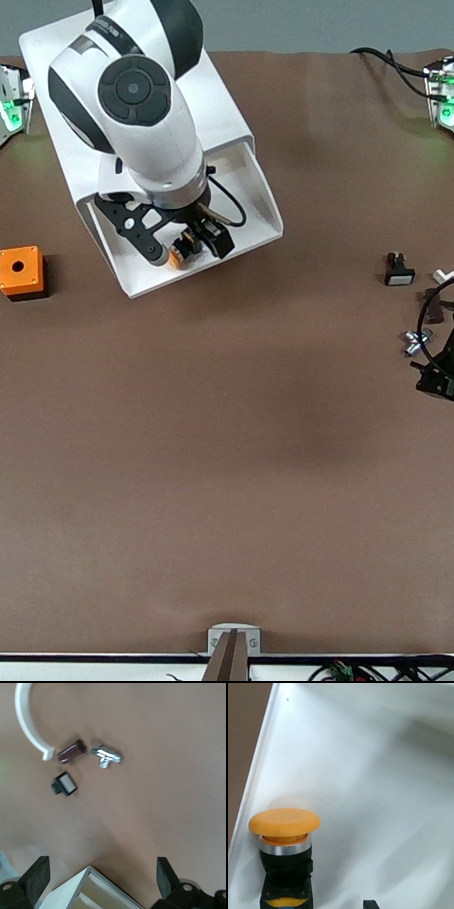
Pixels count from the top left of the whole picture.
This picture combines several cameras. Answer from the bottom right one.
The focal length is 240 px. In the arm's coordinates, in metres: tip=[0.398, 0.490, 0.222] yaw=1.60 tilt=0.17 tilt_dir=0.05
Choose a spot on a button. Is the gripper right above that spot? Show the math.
Button: pixel (284, 873)
Where the gripper would land: (293, 905)
Error right in the image: about -0.003 m
Error up in the image: about 0.037 m
Image right, in the arm's axes = (cos(yaw), sin(yaw)) = (cos(1.60), sin(1.60)) = (-0.029, 1.000)
Image up, in the arm's axes = (-sin(yaw), cos(yaw)) = (-1.000, -0.029)
Move = error right * image right + error up * image up = -0.003 * (-0.029, 1.000) + 0.037 * (-1.000, -0.029) = (-0.037, -0.004) m
Goal = tip + move = (0.398, 0.490) + (-0.037, -0.004) = (0.361, 0.486) m
Length of the move = sqrt((-0.037)^2 + (-0.004)^2) = 0.037 m
Lined up (within 0.02 m)? 0.037 >= 0.02, so no
